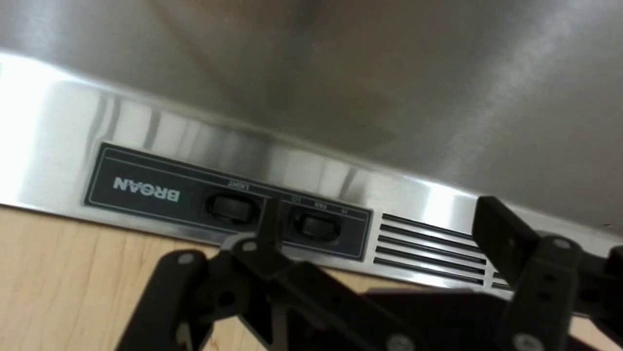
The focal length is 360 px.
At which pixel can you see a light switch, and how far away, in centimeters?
(232, 208), 18.2 centimeters

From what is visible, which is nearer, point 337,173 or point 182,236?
point 182,236

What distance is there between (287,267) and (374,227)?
11.8 cm

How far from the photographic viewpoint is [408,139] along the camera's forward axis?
18.2cm

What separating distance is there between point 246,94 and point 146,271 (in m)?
0.097

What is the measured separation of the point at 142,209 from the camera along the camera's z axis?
0.562 feet

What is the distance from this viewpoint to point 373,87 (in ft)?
0.486

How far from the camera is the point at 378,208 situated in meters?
0.210

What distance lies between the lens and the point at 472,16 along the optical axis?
111mm

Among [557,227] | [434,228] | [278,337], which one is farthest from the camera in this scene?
[557,227]

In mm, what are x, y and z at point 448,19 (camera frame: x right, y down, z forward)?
(43, -50, 113)

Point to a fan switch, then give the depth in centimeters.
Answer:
(319,227), 19.4 centimeters

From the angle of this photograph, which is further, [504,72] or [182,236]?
[182,236]

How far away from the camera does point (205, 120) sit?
0.181 metres

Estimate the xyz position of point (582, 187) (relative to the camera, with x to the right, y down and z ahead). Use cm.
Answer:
(15.4, 0.6, 20.6)

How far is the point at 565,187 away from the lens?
20.8 centimetres

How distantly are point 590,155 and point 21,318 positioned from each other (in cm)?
27.2

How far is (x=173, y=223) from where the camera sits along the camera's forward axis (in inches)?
6.90

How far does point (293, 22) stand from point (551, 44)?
0.280 feet
